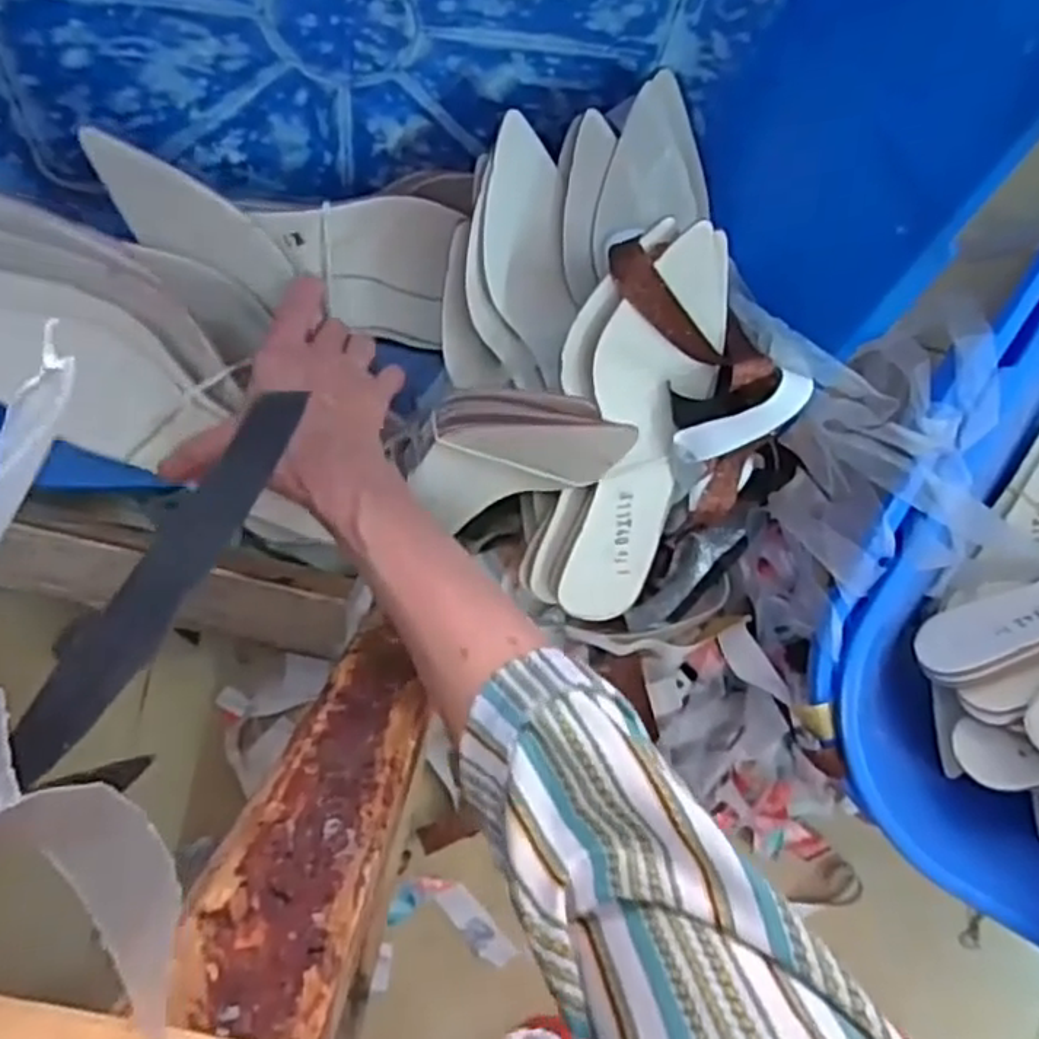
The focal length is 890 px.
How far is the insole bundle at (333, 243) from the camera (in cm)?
54.6
